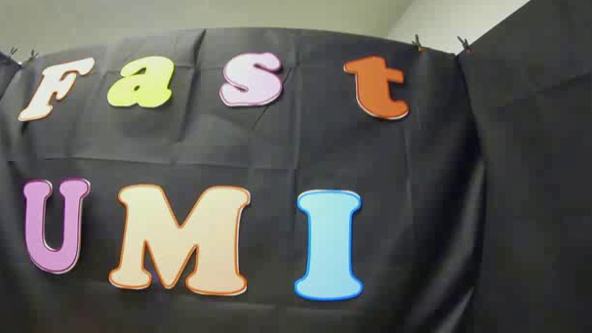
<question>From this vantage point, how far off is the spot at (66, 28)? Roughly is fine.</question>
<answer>231 centimetres</answer>
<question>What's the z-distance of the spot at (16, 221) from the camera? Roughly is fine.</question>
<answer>72 centimetres</answer>
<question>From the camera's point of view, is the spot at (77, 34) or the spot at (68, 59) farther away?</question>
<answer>the spot at (77, 34)</answer>
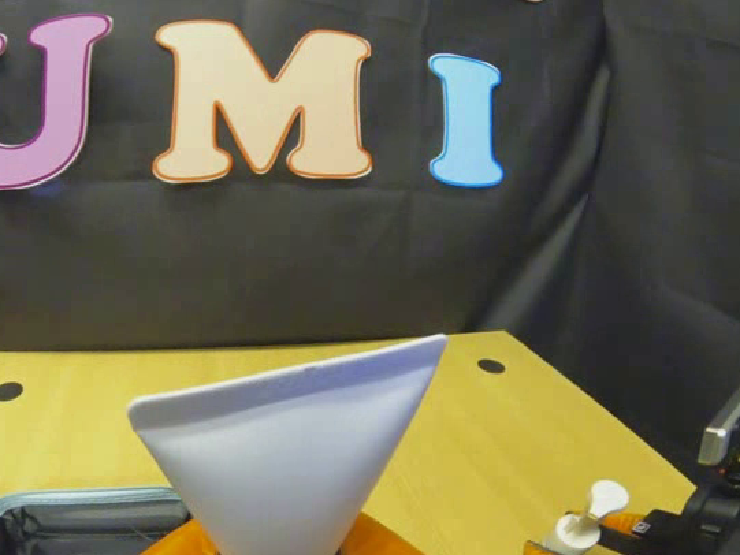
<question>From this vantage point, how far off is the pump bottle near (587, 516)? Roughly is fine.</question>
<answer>26 centimetres</answer>
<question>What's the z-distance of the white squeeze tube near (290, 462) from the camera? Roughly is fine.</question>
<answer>7 centimetres</answer>
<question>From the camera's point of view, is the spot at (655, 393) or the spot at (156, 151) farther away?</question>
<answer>the spot at (655, 393)</answer>
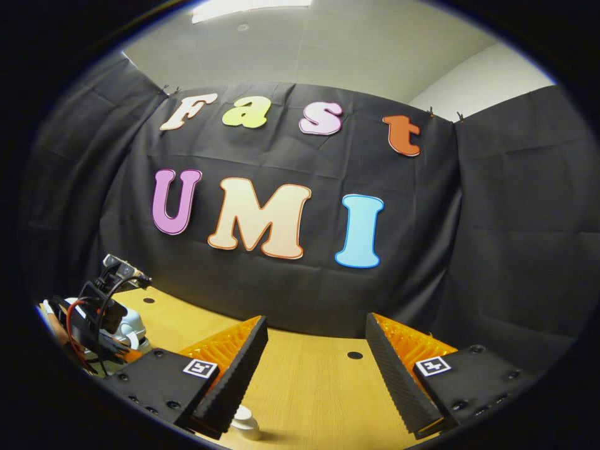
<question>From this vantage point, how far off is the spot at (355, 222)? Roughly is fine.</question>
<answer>76 centimetres</answer>
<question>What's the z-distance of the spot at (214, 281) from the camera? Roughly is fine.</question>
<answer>73 centimetres</answer>
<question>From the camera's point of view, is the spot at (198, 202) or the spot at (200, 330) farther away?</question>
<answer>the spot at (198, 202)</answer>
